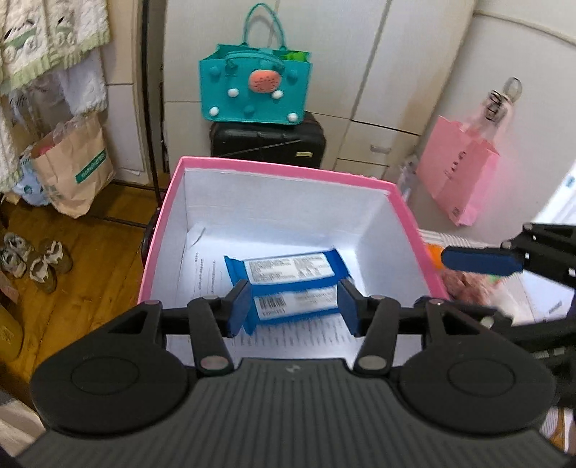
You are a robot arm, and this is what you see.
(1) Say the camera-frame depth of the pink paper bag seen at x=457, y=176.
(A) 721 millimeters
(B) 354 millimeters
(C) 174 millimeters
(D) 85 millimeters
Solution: (A)
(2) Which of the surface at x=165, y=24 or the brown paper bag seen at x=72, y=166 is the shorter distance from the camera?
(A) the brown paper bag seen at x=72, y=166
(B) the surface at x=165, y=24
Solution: (B)
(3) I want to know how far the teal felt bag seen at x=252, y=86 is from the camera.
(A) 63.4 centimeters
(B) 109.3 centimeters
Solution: (A)
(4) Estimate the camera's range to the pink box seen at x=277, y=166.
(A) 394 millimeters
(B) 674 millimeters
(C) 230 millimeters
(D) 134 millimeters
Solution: (C)
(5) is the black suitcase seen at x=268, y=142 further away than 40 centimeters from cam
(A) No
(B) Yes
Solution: (B)
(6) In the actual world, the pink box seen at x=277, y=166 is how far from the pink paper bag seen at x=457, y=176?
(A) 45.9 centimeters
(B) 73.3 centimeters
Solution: (B)
